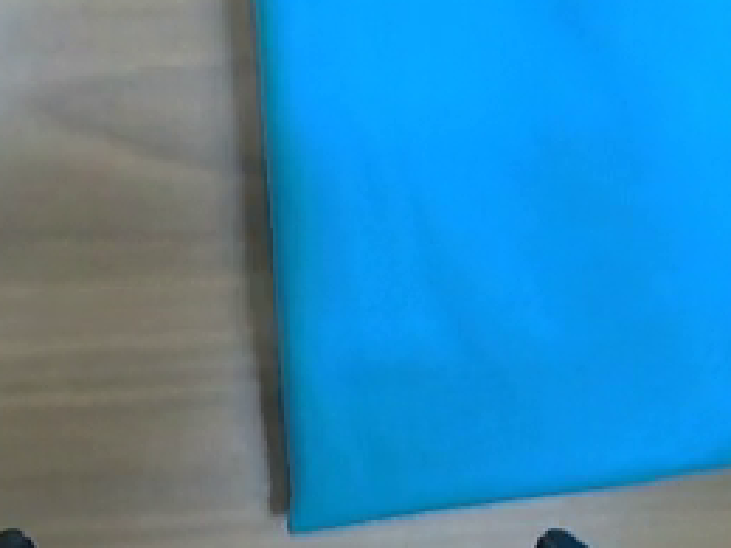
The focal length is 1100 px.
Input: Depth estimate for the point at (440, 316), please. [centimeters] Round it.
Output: 22 cm
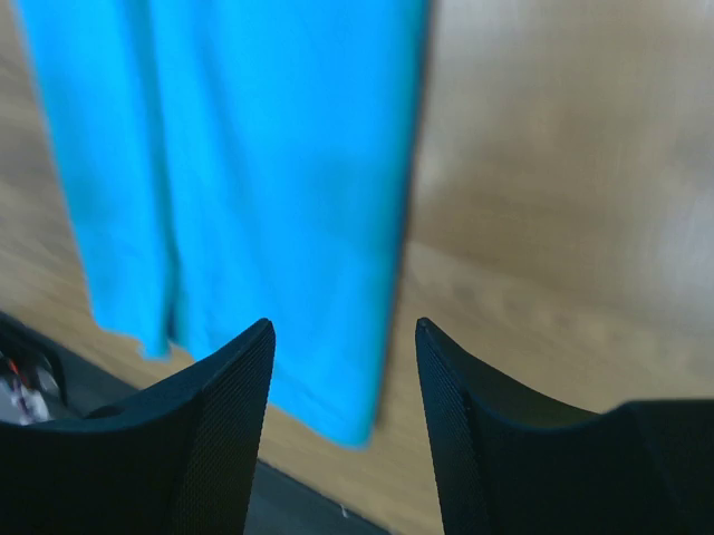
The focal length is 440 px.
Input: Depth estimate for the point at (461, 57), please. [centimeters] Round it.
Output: 15 cm
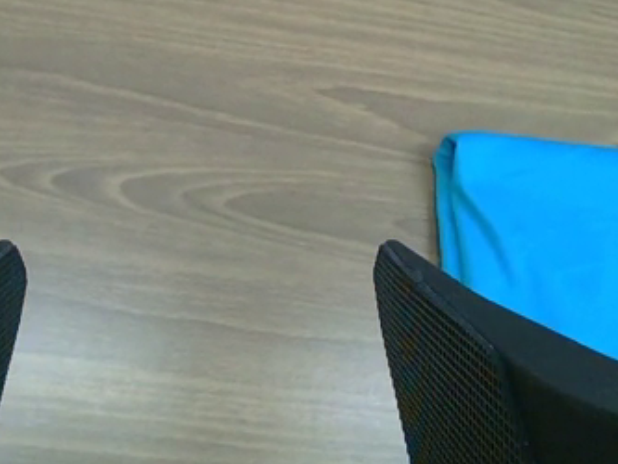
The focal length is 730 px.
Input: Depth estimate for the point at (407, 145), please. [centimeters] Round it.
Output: 43 cm
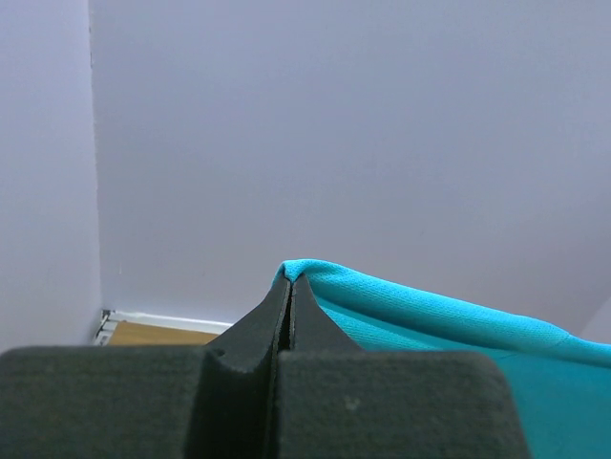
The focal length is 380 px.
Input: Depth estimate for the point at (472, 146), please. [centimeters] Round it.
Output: 71 cm
